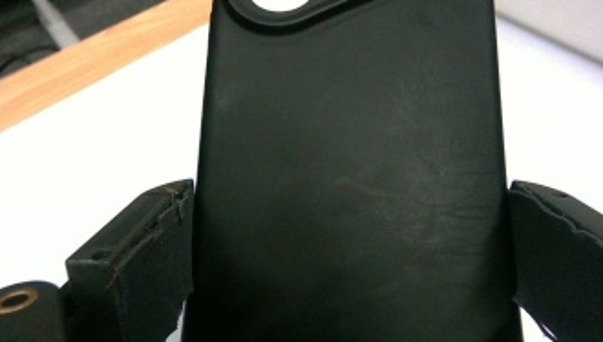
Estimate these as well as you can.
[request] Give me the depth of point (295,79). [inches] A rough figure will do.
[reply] Close to 4 inches.
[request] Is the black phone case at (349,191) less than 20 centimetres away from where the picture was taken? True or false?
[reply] true
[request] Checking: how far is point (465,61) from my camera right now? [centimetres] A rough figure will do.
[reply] Roughly 9 centimetres from the viewpoint.
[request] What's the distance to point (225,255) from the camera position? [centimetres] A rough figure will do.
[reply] Depth: 8 centimetres.
